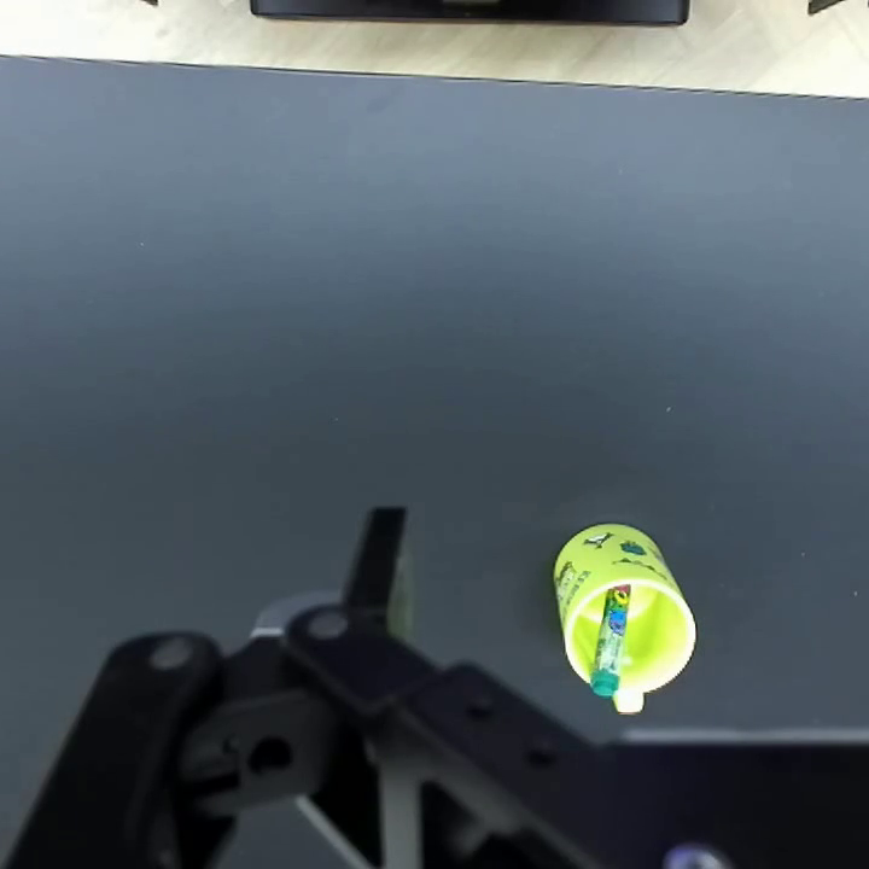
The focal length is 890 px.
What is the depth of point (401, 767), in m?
0.094
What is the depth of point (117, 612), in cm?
68.0
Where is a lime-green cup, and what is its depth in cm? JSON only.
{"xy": [608, 559], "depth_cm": 61.8}
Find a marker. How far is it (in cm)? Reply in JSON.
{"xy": [613, 617], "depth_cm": 60.6}
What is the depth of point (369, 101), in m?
0.573
